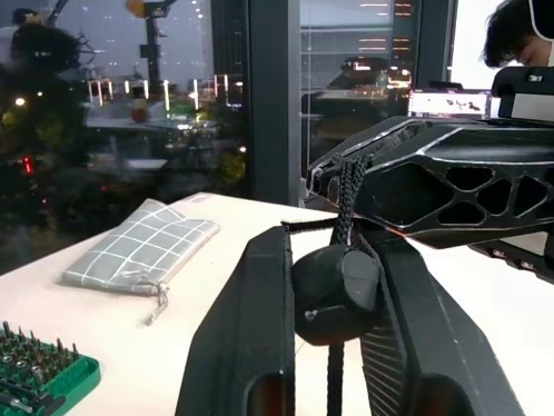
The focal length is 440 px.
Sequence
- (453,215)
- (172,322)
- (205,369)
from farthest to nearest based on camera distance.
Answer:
(172,322)
(453,215)
(205,369)

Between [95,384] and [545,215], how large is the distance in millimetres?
342

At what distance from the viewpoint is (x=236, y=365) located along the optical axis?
0.061 meters

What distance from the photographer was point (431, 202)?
0.102m

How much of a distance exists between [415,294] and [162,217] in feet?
1.936

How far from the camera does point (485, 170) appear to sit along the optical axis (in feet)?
0.325

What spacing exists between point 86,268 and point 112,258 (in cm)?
3.1

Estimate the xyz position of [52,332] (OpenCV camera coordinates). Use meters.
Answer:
(-0.214, 0.118, 0.415)

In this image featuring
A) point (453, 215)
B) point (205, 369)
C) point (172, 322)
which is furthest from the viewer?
point (172, 322)

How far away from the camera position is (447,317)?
0.226ft

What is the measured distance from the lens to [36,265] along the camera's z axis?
55.7 centimetres

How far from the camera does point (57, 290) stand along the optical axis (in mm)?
497

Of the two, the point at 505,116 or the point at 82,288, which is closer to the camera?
the point at 505,116

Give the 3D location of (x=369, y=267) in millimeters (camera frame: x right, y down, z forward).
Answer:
(17, 11, 79)

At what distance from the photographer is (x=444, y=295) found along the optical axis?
7.5 cm

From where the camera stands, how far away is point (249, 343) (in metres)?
0.063

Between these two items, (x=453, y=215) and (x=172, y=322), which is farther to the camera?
(x=172, y=322)

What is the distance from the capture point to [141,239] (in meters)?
0.565

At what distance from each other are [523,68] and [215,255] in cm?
49.5

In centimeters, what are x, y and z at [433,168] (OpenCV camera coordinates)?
(3.5, -0.9, 9.7)

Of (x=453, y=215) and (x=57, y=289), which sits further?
(x=57, y=289)

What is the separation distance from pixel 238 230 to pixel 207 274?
15.0 cm

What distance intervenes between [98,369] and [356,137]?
1.063 feet
